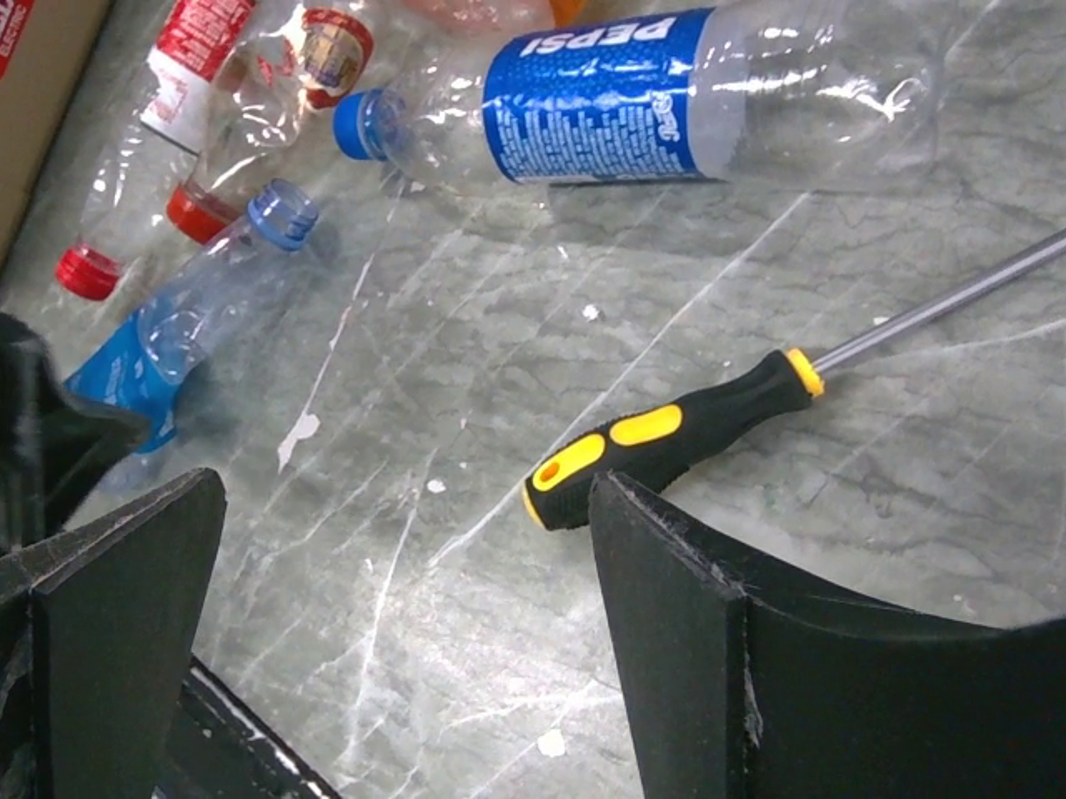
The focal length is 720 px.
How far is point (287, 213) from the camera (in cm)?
34.6
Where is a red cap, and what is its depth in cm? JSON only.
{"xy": [90, 270], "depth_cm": 40.2}
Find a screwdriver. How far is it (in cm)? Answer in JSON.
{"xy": [653, 441], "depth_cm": 23.4}
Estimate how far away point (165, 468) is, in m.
0.40
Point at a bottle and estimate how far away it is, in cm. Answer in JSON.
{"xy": [777, 92], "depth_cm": 20.5}
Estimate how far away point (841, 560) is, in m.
0.22
